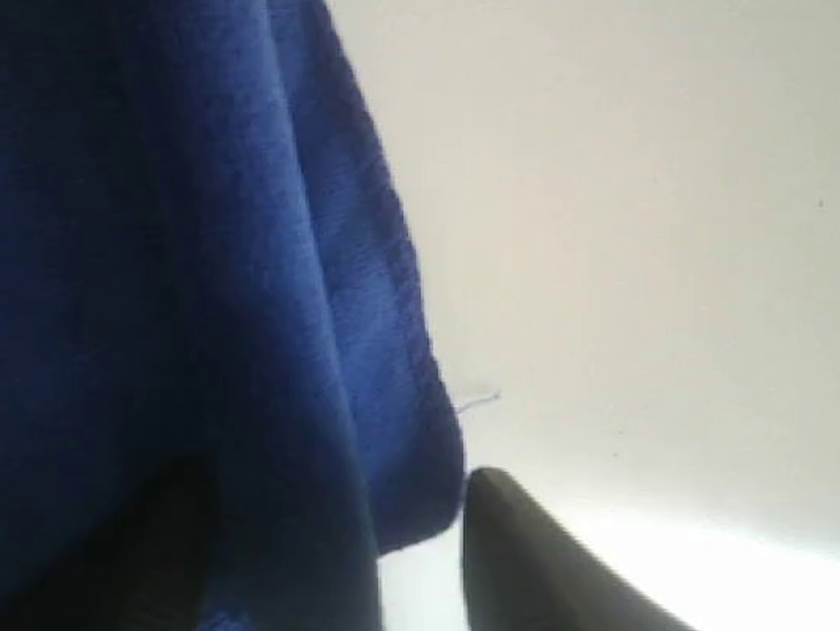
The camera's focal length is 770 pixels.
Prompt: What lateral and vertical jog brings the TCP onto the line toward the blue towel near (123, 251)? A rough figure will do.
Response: left: 31 mm; up: 40 mm

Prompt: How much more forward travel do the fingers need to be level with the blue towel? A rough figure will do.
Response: ~11 mm

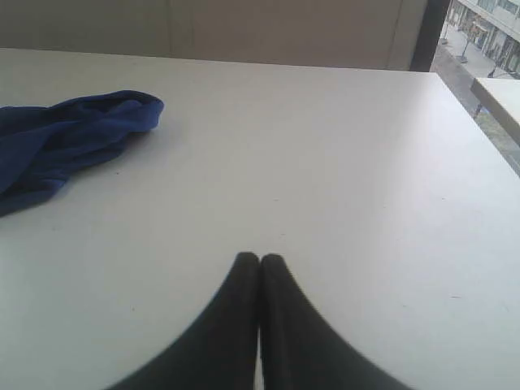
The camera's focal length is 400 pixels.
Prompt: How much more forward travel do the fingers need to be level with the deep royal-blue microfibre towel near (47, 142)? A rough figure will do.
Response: ~310 mm

